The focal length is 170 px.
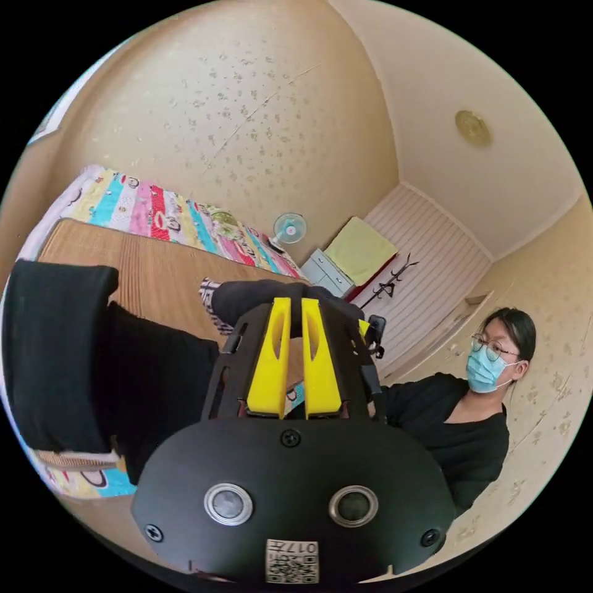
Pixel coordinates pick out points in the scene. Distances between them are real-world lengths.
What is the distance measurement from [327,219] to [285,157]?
4.347ft

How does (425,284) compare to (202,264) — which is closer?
(202,264)

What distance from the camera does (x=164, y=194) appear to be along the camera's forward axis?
0.974 meters

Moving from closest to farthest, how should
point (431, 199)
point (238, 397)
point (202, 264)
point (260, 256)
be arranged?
point (238, 397) < point (202, 264) < point (260, 256) < point (431, 199)

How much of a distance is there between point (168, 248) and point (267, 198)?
1446 mm

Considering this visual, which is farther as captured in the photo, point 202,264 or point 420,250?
point 420,250

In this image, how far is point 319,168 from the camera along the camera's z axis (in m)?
1.772

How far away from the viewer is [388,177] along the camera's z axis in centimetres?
249.2

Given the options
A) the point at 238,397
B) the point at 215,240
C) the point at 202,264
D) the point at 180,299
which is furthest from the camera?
the point at 215,240

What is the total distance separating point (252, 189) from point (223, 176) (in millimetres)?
359

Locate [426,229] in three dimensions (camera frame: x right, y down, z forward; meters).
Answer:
(2.352, -1.360, 2.548)

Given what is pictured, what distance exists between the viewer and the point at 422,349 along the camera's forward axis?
252.6cm

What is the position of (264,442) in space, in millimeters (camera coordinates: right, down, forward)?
(-11, 44, 44)

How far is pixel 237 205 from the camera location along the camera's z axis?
1621 mm

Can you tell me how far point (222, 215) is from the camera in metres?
1.406

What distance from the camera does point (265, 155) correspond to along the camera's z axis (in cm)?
133.8

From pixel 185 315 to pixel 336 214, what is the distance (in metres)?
2.783

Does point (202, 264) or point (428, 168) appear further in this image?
point (428, 168)

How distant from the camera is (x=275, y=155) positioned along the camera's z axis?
1385 millimetres

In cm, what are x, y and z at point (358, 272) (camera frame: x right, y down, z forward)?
(102.1, -53.5, 288.0)

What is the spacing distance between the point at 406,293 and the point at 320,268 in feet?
5.246

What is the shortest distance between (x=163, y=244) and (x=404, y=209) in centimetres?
371.9

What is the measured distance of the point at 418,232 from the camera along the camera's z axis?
2621 millimetres
